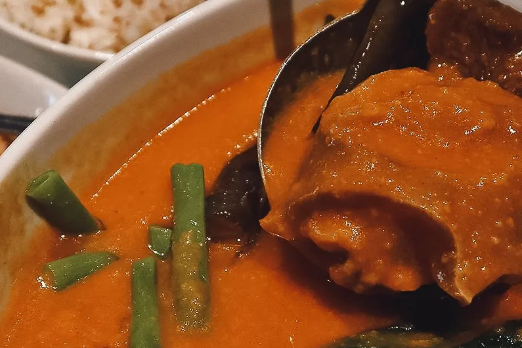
Q: What's the green bean segment located at 189,247's width?
A: 9 millimeters
